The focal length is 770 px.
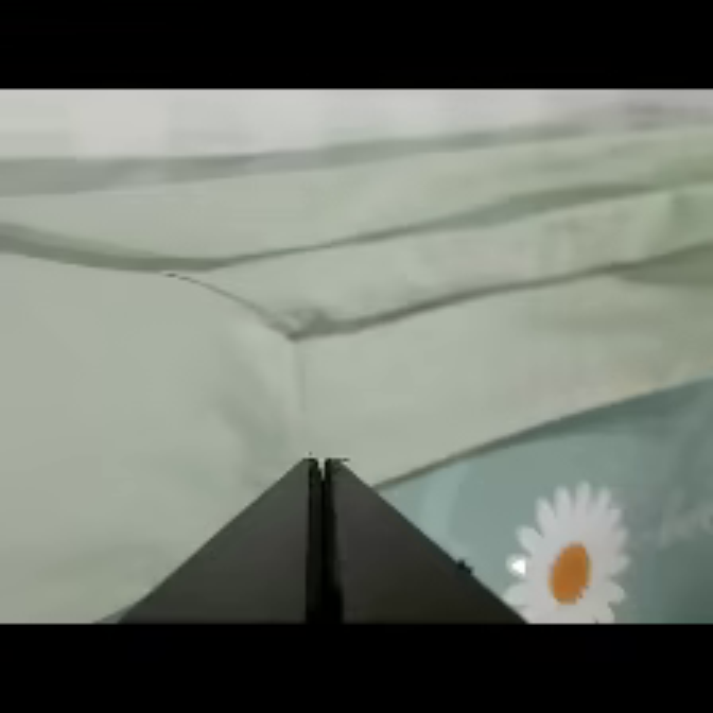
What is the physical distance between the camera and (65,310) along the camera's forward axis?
304 mm

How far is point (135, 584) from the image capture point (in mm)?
325

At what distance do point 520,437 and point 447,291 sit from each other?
0.338ft

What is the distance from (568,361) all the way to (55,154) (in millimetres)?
317

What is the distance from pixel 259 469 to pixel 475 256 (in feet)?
0.564

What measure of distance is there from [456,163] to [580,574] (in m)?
0.271

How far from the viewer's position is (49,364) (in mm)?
301

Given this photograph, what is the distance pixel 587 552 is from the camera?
49.3 centimetres

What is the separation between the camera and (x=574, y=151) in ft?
1.530

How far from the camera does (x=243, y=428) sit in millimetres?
350

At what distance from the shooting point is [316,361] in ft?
1.215

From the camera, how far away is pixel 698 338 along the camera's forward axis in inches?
21.69

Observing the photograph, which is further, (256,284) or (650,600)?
(650,600)

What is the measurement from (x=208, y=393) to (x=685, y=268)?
37.1cm

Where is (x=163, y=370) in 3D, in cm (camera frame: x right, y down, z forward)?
(-7.2, 0.1, 32.8)

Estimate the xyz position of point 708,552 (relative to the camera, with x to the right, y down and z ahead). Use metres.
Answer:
(0.283, 0.138, 0.575)

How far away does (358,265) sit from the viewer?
15.00 inches

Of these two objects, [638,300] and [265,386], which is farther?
[638,300]

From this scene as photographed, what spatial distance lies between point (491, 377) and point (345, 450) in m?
0.107

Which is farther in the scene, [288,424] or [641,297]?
[641,297]

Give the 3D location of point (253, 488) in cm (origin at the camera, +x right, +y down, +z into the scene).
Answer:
(-3.7, 5.6, 35.5)
